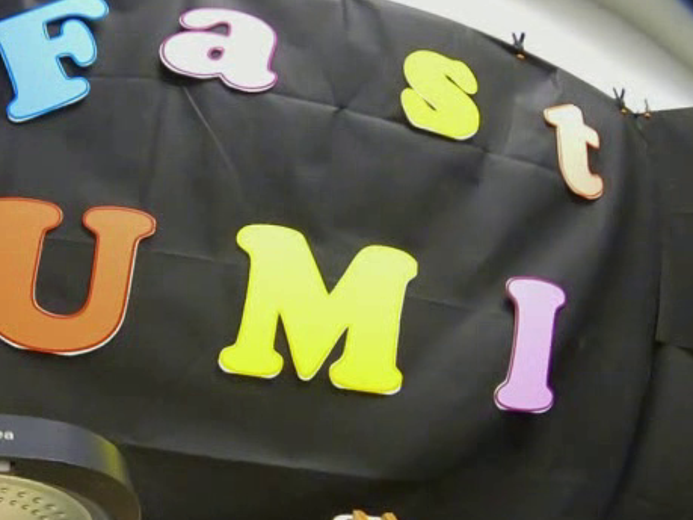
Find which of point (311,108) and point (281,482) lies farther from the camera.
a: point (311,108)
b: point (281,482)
a
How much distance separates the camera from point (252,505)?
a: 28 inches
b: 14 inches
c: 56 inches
a
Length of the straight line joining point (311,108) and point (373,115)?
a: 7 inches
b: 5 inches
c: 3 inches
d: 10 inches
b
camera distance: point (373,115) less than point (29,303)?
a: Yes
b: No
b
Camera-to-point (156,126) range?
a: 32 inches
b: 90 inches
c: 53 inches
a
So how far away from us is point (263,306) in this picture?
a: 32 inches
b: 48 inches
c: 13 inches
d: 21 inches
a
